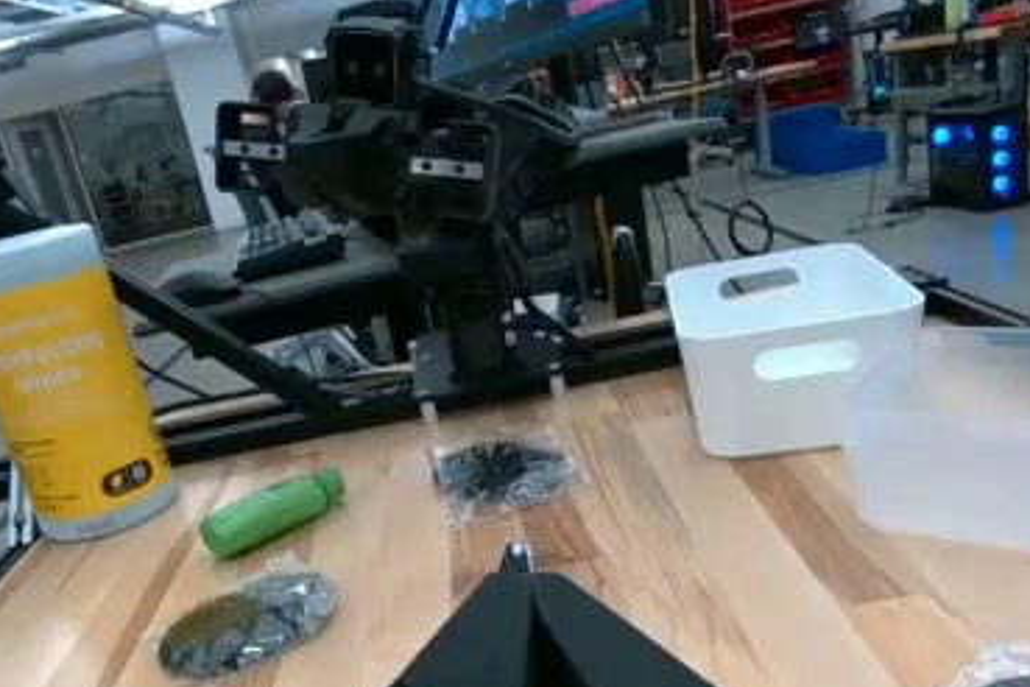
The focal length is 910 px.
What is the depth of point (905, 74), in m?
5.206
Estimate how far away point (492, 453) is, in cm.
65.4
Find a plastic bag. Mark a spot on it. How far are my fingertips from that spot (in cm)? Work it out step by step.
Where the fingertips would meet: at (529, 609), depth: about 10.9 cm
Plastic bag: at (509, 473), depth: about 61.7 cm
Forward = object depth - fingertip depth = 61.7 - 10.9 = 50.8 cm
Right of the fingertips: about 3.5 cm
Down from the fingertips: about -0.6 cm
Distance = sqrt(forward^2 + right^2 + down^2) = sqrt(50.8^2 + 3.5^2 + (-0.6)^2) = 50.9 cm
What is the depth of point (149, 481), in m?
0.677
